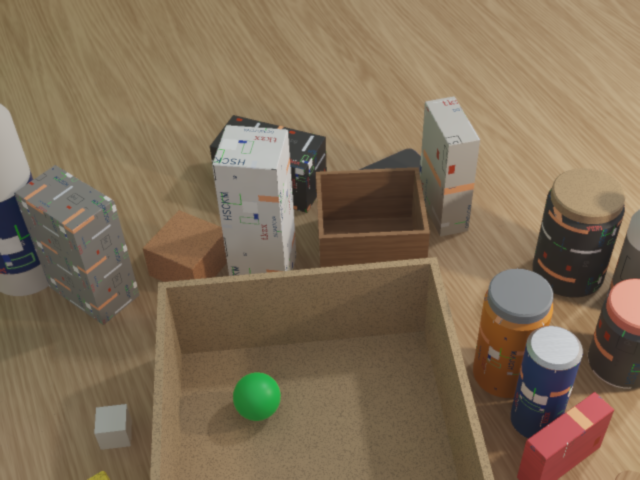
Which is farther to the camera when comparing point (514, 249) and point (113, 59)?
point (113, 59)

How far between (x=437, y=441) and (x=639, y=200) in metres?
0.473

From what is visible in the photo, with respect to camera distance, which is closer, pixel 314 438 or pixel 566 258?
pixel 314 438

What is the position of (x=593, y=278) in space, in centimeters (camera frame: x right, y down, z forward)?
(32.1, 4.5, 103.7)

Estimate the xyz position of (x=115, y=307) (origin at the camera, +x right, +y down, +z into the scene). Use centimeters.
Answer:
(-24.5, 8.1, 105.9)

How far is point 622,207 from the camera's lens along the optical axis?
3.217ft

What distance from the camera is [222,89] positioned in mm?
1378

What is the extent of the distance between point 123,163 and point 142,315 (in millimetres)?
288

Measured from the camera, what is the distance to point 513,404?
0.927 metres

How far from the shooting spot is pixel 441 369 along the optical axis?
939 millimetres

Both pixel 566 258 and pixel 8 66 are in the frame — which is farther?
pixel 8 66

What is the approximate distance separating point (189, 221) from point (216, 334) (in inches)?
6.75

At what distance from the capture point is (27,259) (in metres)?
1.056

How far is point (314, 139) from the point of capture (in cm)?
116.5

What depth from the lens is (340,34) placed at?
4.839ft

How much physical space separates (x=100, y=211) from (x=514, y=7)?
34.61 inches

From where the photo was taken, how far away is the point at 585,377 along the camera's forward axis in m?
0.985
